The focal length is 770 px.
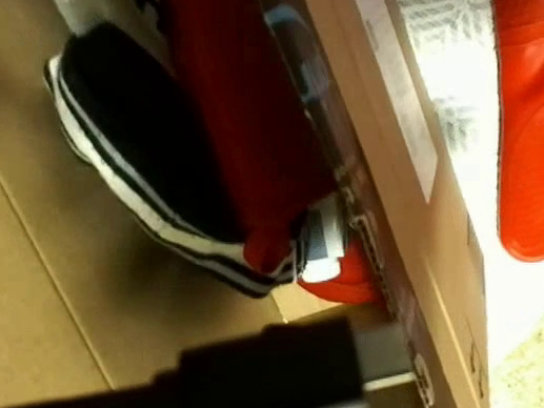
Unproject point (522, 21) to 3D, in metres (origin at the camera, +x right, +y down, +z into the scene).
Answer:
(0.160, -0.116, 0.489)

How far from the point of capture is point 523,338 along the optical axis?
57.5 centimetres

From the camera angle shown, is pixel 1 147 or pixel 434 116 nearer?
pixel 1 147

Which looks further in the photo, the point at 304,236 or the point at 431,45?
the point at 431,45

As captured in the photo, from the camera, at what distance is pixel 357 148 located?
0.844ft

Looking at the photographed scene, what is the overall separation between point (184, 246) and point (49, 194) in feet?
0.222

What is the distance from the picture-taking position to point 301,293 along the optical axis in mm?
588

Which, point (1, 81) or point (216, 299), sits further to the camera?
point (216, 299)

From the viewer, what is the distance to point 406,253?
275 mm

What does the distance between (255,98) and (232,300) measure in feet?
0.647

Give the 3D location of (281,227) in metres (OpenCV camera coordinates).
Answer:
(0.005, 0.012, 0.384)

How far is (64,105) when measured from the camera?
1.272 feet

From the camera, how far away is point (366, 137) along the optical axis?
0.905 ft

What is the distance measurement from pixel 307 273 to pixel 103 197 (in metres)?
0.130

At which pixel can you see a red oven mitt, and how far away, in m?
(236, 94), 0.374 m

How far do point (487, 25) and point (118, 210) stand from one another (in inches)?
10.58

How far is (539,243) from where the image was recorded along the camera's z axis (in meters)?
0.533

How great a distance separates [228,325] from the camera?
0.514m
